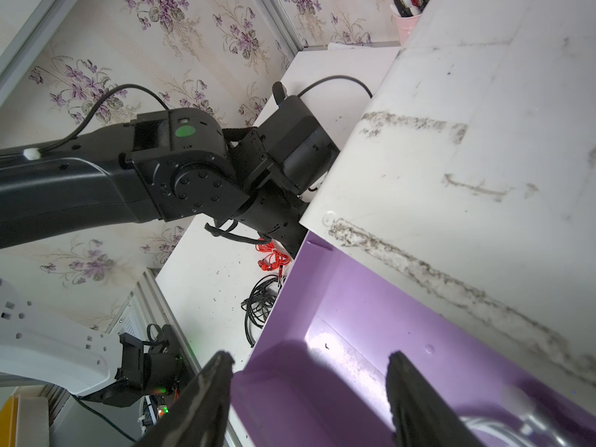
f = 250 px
(1) In the image, does the pink cup at (404,22) appear up or down from the purple bin at (310,384)?
(A) down
(B) up
Solution: (B)
(2) From the viewpoint of the camera, is the pink cup at (404,22) to the right or left of the purple bin at (310,384)?
(A) right
(B) left
Solution: (A)
(3) The purple bin at (310,384) is the goal; which way does the pink cup at (404,22) move relative to the camera: farther or closer?
(A) farther
(B) closer
Solution: (B)
